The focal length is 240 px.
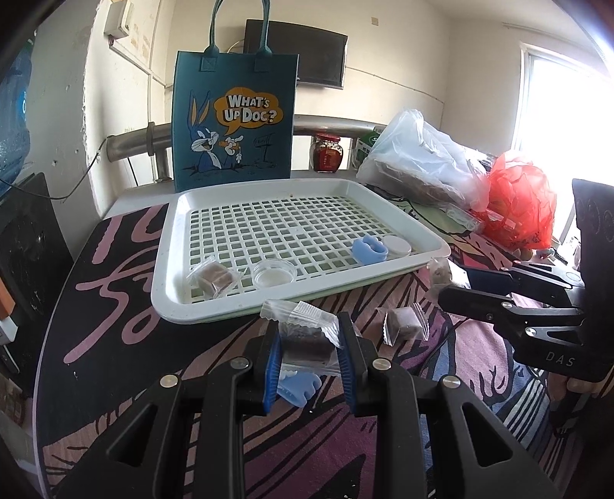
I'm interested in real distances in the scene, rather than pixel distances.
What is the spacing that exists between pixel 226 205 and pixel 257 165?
17.4cm

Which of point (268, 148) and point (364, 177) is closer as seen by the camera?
point (268, 148)

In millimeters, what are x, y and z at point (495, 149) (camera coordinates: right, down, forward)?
(1733, -939, 1515)

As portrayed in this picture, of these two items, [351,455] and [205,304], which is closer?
[351,455]

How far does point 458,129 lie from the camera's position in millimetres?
1829

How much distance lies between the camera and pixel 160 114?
98.9cm

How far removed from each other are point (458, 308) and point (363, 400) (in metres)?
0.10

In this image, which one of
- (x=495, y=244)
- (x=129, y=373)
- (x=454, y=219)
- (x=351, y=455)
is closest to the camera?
(x=351, y=455)

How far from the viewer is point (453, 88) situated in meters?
1.69

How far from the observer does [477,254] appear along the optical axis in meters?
0.31

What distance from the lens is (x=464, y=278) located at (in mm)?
145

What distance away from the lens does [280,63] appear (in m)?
0.37

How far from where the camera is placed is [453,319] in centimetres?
20.0

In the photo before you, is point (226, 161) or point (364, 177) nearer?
point (226, 161)

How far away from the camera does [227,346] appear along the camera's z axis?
0.16 m

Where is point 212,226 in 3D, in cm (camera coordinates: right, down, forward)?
(-12.1, -3.0, 28.6)

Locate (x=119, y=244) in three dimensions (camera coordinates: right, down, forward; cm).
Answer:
(-25.8, -1.0, 25.0)

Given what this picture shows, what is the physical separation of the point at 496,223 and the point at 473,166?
0.12m

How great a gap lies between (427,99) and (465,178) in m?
2.14

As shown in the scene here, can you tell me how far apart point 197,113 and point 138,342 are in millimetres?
413

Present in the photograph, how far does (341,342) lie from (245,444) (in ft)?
0.30

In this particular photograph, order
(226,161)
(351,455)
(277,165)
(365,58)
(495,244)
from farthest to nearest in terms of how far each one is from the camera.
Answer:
(365,58) > (277,165) > (226,161) > (495,244) > (351,455)

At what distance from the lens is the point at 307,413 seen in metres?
0.12
